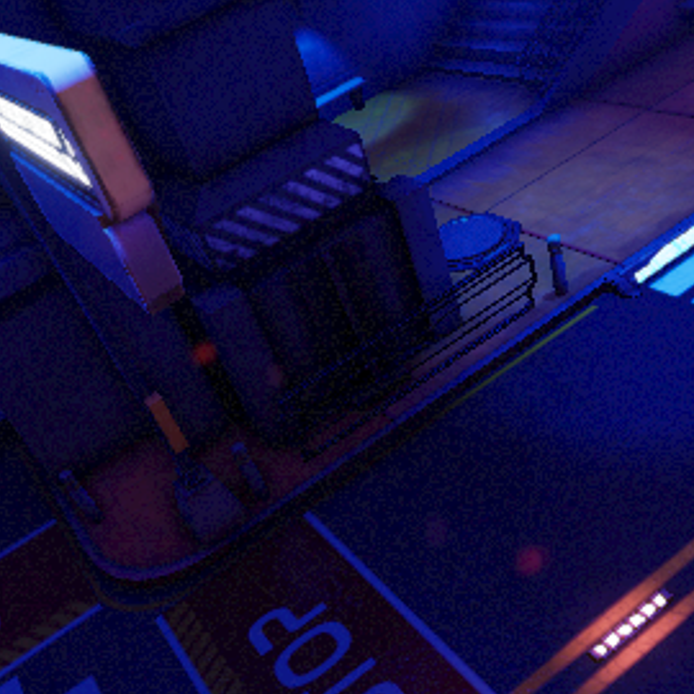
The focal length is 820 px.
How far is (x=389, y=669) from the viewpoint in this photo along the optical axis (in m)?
9.44

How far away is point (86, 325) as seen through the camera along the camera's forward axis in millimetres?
13556

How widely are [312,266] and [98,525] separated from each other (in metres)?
5.40

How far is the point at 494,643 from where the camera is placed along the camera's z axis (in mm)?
9301

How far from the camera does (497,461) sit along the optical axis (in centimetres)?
1177

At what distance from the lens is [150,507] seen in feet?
42.7

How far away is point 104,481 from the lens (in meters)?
14.0

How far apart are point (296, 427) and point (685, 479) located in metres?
5.91

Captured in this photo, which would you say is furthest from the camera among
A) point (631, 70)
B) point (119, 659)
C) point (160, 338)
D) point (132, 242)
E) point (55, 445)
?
point (631, 70)

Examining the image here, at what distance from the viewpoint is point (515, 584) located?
9.91 metres

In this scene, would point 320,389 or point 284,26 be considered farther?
point 320,389

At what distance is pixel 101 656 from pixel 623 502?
7.36 meters

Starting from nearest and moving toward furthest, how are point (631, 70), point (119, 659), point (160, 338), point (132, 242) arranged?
point (132, 242) → point (119, 659) → point (160, 338) → point (631, 70)

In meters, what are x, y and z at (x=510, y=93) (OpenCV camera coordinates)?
(4.22, -6.39, 22.22)

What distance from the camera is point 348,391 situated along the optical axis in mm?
13697

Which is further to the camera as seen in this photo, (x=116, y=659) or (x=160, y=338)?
(x=160, y=338)

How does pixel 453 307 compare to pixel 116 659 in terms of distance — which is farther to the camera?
pixel 453 307

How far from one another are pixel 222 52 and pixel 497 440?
6.64m

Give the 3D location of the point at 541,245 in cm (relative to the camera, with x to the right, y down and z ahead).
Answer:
(366, -182, 1586)

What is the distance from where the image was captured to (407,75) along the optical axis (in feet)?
84.8

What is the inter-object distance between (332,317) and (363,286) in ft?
2.29

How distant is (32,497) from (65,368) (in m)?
2.76

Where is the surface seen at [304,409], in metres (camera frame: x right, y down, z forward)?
(-0.64, 1.01, 12.41)
